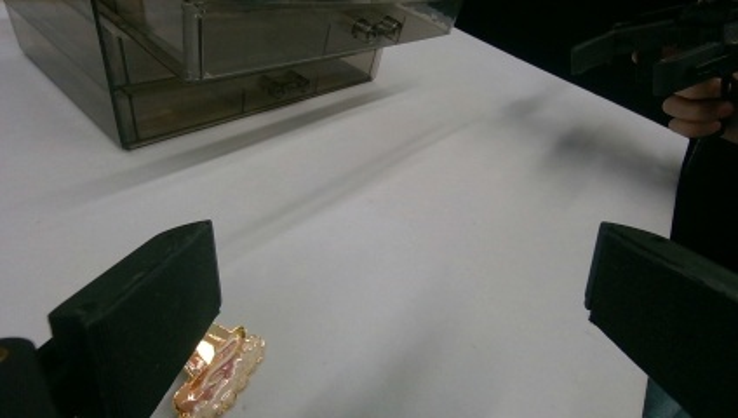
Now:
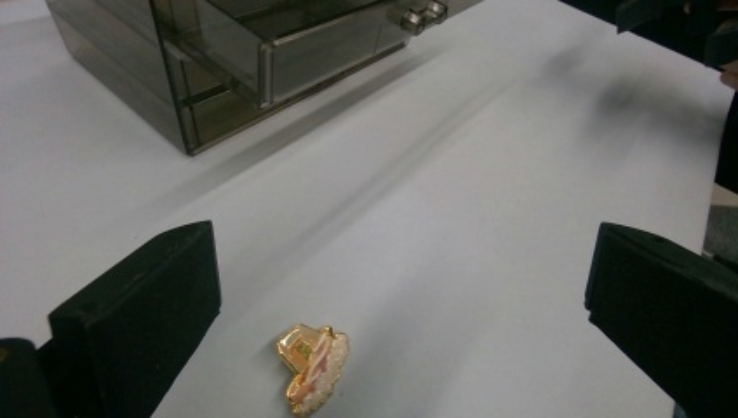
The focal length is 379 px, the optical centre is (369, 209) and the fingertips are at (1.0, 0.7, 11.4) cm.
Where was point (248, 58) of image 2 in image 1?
[175, 26]
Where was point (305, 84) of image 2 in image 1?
[243, 69]
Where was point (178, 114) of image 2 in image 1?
[113, 101]
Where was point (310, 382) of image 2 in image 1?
[207, 387]
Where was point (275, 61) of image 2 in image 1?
[204, 31]
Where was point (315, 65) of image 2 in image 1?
[254, 49]
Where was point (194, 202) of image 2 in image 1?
[118, 193]
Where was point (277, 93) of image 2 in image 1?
[208, 69]
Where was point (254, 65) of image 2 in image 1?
[180, 30]
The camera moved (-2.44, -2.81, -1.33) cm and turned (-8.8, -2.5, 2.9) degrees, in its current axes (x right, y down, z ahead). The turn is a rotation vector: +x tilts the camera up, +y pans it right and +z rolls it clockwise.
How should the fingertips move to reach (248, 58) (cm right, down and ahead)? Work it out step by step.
Same point in image 1: (175, 26)
Lens distortion: small
Corrected for the turn = (175, 26) rotated by (8.8, 2.5, -2.9) degrees = (168, -36)
Disparity in y = -36 - 58 = -94 px
Pixels from centre = -36 - 209 = -245 px
Depth = (focal length * move down - pixels from centre * move ahead) / disparity = (379 * (-2.81) - (-245) * (-1.33)) / (-94) = (-1064.99 - 325.85) / (-94) = -1390.84 / (-94) = 14.8 cm
Right of the camera = (x - centre x) * depth / focal length = (248 - 369) * 14.8 / 379 = -4.7 cm
Down from the camera = (y - centre y) * depth / focal length = (58 - 209) * 14.8 / 379 = -5.9 cm
From the fingertips = (right, down, depth) - fingertips = (-4.7, -5.9, 14.8) - (1.0, 0.7, 11.4) = (-5.7, -6.6, 3.4) cm
Between the fingers? no
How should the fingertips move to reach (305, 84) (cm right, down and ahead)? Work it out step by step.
Same point in image 1: (243, 69)
Lens distortion: small
Corrected for the turn = (243, 69) rotated by (8.8, 2.5, -2.9) degrees = (244, 8)
Disparity in y = 8 - 84 = -76 px
Pixels from centre = 8 - 209 = -201 px
Depth = (focal length * move down - pixels from centre * move ahead) / disparity = (379 * (-2.81) - (-201) * (-1.33)) / (-76) = (-1064.99 - 267.33) / (-76) = -1332.32 / (-76) = 17.5 cm
Right of the camera = (x - centre x) * depth / focal length = (305 - 369) * 17.5 / 379 = -3.0 cm
Down from the camera = (y - centre y) * depth / focal length = (84 - 209) * 17.5 / 379 = -5.8 cm
From the fingertips = (right, down, depth) - fingertips = (-3.0, -5.8, 17.5) - (1.0, 0.7, 11.4) = (-4.0, -6.5, 6.1) cm
Between the fingers? no
